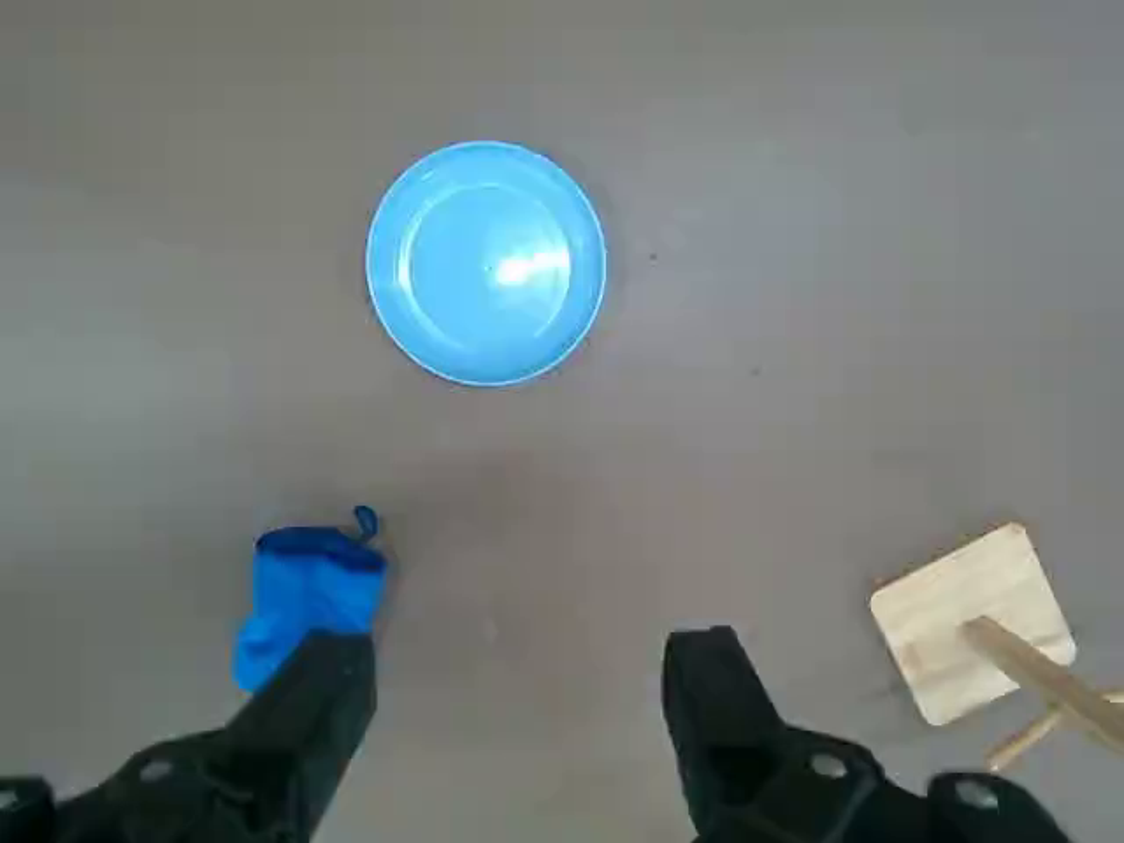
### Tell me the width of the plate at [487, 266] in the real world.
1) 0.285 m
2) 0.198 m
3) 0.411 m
2)

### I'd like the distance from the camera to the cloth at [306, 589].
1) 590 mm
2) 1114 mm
1)

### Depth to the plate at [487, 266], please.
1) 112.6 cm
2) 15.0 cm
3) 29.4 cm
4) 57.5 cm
4)

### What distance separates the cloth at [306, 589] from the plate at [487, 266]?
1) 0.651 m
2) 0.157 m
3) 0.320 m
3)

